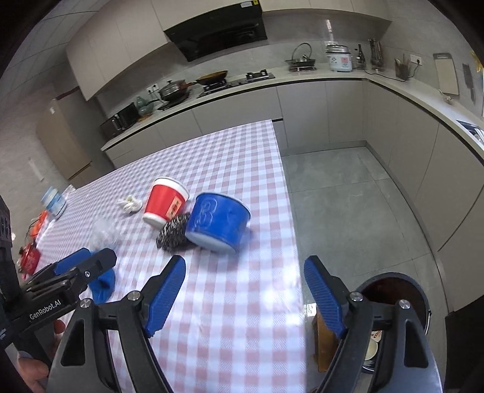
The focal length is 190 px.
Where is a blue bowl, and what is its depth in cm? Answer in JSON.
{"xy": [219, 219], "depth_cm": 20.5}
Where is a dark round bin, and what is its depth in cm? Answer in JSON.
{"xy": [387, 288], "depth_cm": 32.8}
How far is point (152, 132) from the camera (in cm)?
161.7
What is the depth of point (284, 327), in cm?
16.3
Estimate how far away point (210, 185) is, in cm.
36.4
